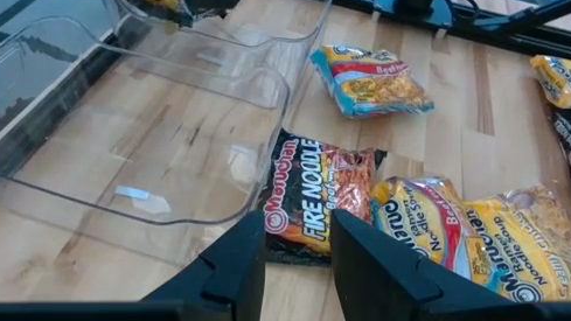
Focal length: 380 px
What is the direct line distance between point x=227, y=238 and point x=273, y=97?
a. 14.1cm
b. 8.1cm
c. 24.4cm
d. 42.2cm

d

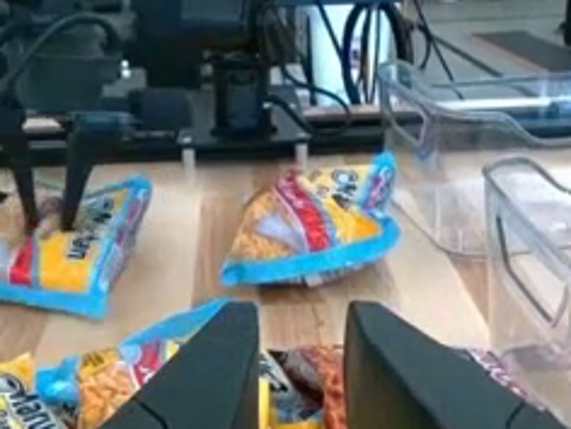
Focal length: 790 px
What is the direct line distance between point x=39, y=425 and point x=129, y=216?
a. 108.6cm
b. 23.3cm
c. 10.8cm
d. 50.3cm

b

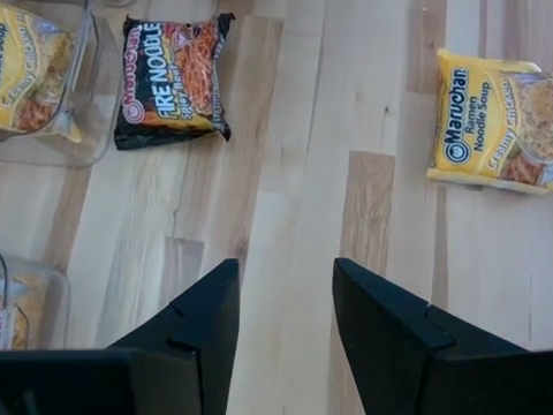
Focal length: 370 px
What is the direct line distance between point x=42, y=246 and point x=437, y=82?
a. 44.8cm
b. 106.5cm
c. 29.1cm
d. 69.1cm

a

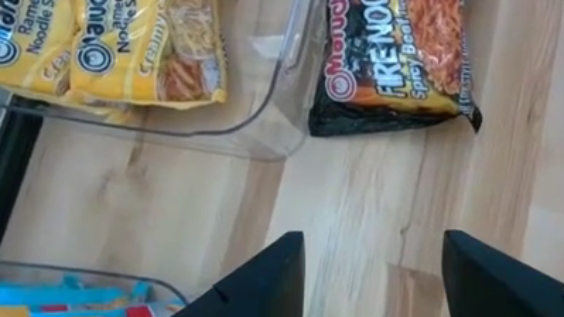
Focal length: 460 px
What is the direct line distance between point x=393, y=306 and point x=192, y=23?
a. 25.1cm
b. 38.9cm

a

